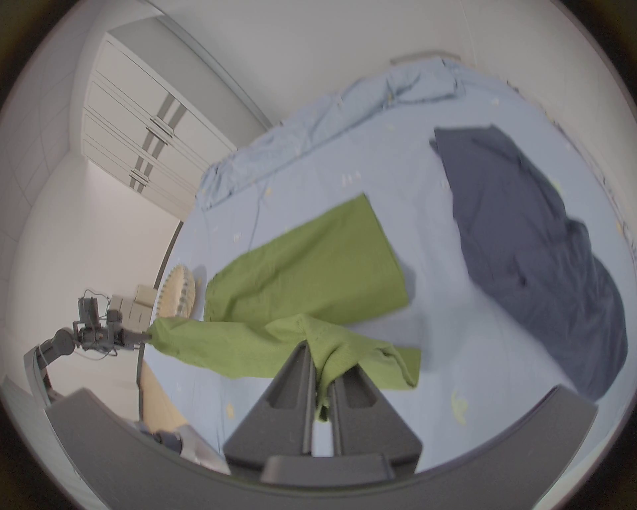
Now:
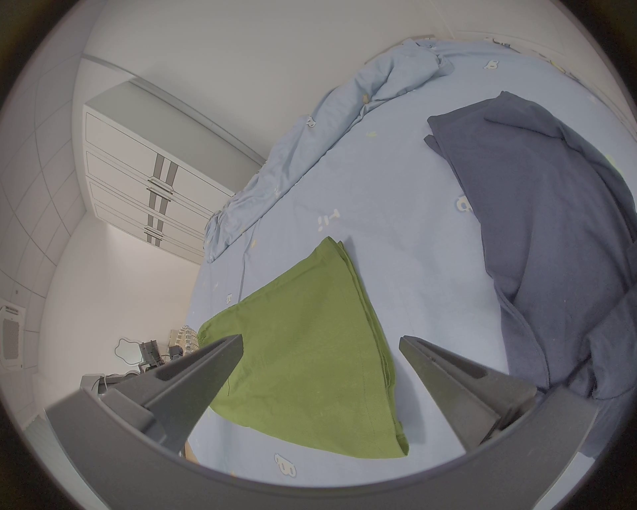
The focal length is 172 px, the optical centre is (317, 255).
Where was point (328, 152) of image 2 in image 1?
[350, 130]
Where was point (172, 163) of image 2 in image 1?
[181, 106]
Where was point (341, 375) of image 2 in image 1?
[364, 270]
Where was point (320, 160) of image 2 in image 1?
[342, 134]
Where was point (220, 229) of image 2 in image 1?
[222, 178]
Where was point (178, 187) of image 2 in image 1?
[179, 131]
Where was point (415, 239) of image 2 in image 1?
[414, 198]
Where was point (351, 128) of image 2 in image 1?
[373, 117]
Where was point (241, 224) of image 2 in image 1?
[250, 175]
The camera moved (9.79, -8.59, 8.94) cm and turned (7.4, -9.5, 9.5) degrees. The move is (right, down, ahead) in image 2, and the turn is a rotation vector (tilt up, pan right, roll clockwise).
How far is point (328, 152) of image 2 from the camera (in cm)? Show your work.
Match in image 1: (350, 130)
Lens distortion: too large to triangulate
Depth ≈ 43.1 cm
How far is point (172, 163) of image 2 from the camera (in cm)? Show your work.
Match in image 1: (181, 106)
Lens distortion: too large to triangulate
Depth ≈ 87.2 cm
